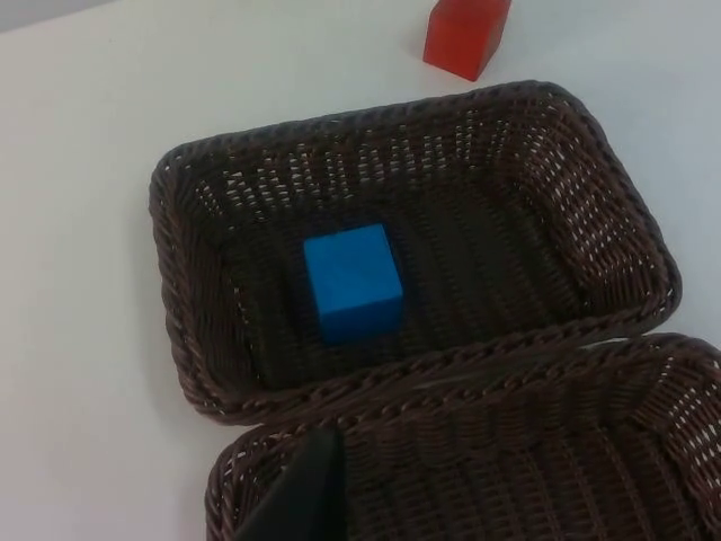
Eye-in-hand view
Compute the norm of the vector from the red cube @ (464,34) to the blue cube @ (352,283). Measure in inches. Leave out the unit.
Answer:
9.9
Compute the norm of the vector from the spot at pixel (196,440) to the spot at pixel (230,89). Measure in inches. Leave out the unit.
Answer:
11.2
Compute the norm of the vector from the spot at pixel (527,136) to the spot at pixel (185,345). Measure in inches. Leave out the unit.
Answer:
10.9
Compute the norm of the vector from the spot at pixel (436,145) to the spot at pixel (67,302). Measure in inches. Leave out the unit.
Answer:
10.5
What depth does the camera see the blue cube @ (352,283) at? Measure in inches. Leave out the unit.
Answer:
15.6
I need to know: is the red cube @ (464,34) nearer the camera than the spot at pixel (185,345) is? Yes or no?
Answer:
No
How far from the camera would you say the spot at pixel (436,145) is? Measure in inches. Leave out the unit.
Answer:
18.9
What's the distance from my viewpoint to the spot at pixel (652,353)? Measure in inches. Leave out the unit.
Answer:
15.2
